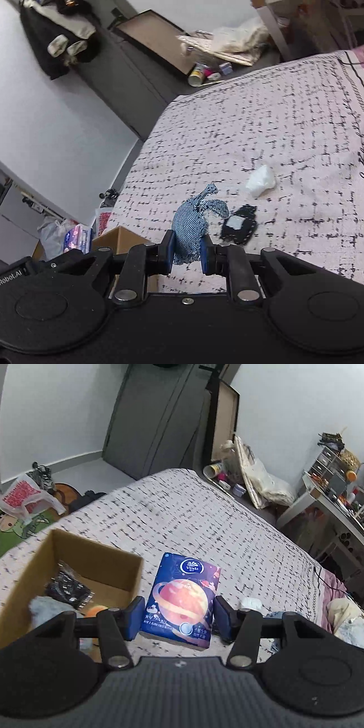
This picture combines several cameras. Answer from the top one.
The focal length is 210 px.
(1) What width must the gripper clear to close on the white crumpled wad near (262, 180) (mm)?
Solution: 38 millimeters
(2) What's the camera's distance to the white crumpled wad near (262, 180) (mm)?
Solution: 309 millimeters
(3) If you measured the white crumpled wad near (262, 180) with a tape, what would you get along its longest side (mm)?
Solution: 54 millimeters
